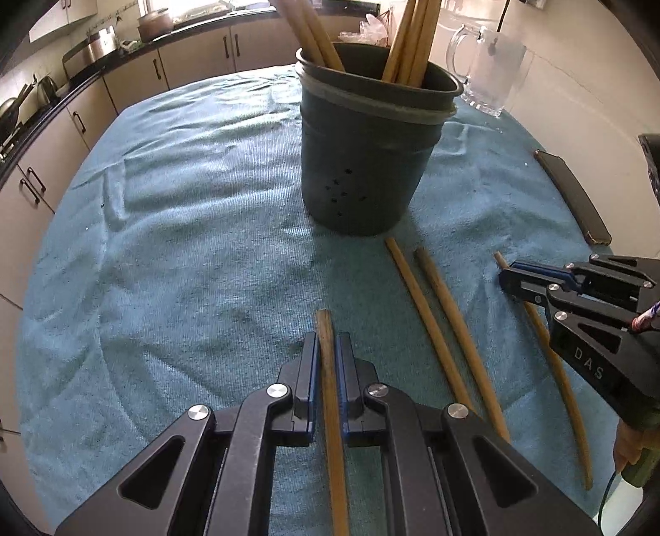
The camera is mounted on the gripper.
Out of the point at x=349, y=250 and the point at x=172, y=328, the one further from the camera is the point at x=349, y=250.
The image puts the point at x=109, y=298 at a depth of 12.8 cm.
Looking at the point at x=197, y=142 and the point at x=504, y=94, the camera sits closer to the point at x=197, y=142.
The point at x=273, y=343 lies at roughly 12.8 cm from the camera.
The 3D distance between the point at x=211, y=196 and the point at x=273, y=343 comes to 12.1 cm.
